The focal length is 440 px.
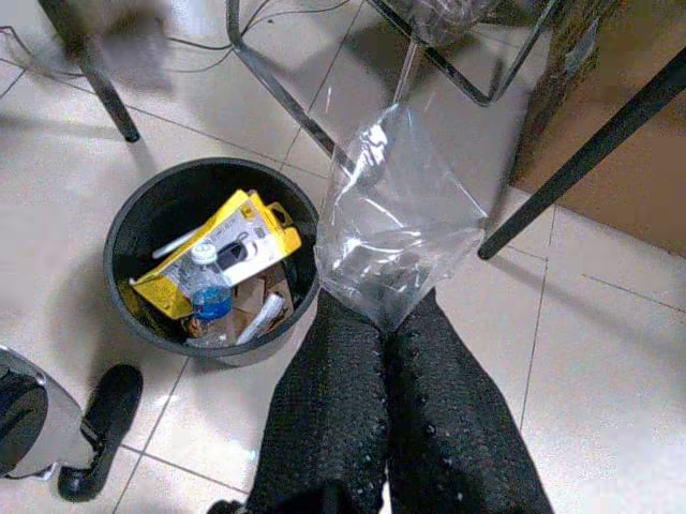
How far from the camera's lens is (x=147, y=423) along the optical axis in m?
0.640

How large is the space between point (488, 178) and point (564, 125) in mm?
195

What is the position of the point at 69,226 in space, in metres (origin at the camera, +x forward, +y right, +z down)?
(0.727, -0.468, -0.046)

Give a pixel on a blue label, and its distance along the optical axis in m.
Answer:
(209, 296), 0.543 m

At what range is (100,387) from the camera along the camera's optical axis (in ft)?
2.083

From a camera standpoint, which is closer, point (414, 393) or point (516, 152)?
point (414, 393)

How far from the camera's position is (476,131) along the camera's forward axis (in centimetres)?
90.6

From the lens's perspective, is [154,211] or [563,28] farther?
[563,28]

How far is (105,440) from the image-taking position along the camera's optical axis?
1.931 ft

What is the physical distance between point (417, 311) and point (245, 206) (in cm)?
49.2

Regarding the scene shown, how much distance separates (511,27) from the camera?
1.031 meters

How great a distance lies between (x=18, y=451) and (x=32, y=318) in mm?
401

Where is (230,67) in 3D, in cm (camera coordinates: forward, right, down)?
(89.3, -23.8, -38.5)

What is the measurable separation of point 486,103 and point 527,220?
1.238 ft

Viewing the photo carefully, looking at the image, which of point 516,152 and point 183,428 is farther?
point 516,152

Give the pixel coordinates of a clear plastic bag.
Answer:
[397,220]

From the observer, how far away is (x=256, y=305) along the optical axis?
0.568 m

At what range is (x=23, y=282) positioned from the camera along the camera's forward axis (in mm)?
683

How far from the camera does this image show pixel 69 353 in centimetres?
65.9
